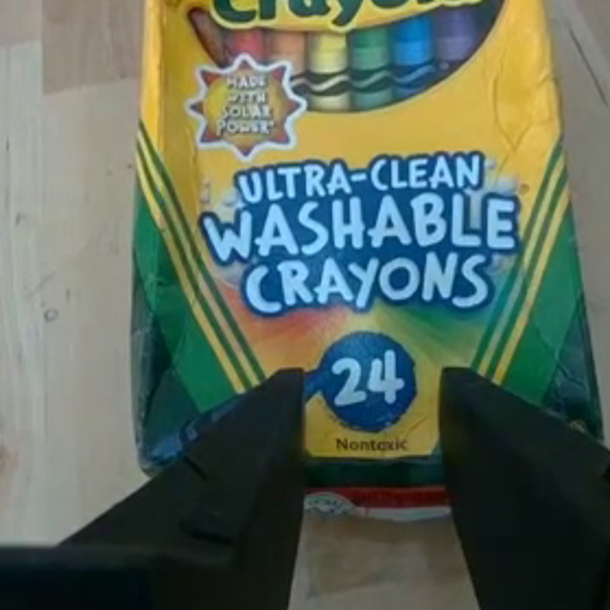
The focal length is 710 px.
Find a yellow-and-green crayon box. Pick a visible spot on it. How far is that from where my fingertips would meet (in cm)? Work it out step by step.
Where the fingertips would meet: pixel (375, 394), depth ≈ 11.0 cm
Yellow-and-green crayon box: pixel (355, 235), depth ≈ 12.1 cm
Ahead = object depth - fingertip depth = 12.1 - 11.0 = 1.1 cm
Right of the fingertips ≈ -0.2 cm
Down from the fingertips ≈ -2.5 cm
Total distance = sqrt(ahead^2 + right^2 + down^2) = sqrt(1.1^2 + (-0.2)^2 + (-2.5)^2) = 2.7 cm
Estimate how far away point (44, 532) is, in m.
0.125
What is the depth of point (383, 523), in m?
0.122
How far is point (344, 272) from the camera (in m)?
0.119
